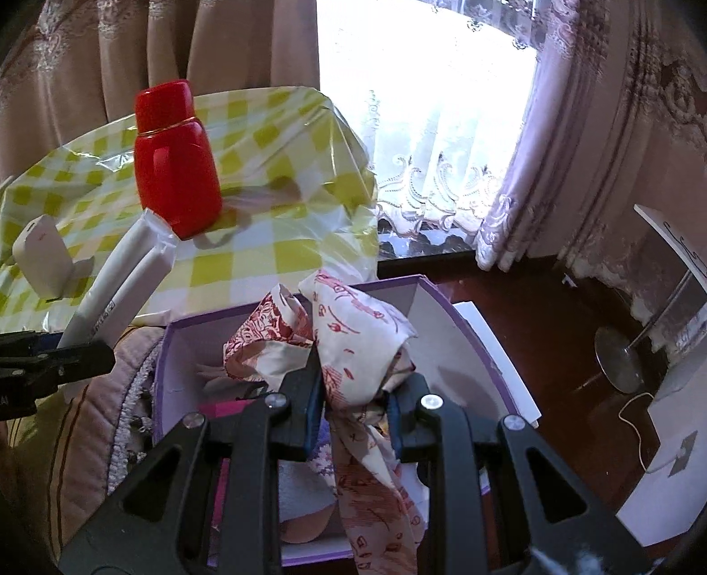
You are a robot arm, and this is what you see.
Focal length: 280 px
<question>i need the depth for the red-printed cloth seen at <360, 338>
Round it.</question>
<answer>The camera is 9 centimeters from the red-printed cloth seen at <360, 338>.</answer>
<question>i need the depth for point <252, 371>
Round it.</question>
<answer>The camera is 13 centimeters from point <252, 371>.</answer>
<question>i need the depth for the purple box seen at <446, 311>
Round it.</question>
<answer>The camera is 30 centimeters from the purple box seen at <446, 311>.</answer>
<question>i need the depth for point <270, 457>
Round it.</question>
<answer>The camera is 6 centimeters from point <270, 457>.</answer>
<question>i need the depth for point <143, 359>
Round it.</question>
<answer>The camera is 21 centimeters from point <143, 359>.</answer>
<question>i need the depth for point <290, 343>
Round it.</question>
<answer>The camera is 13 centimeters from point <290, 343>.</answer>
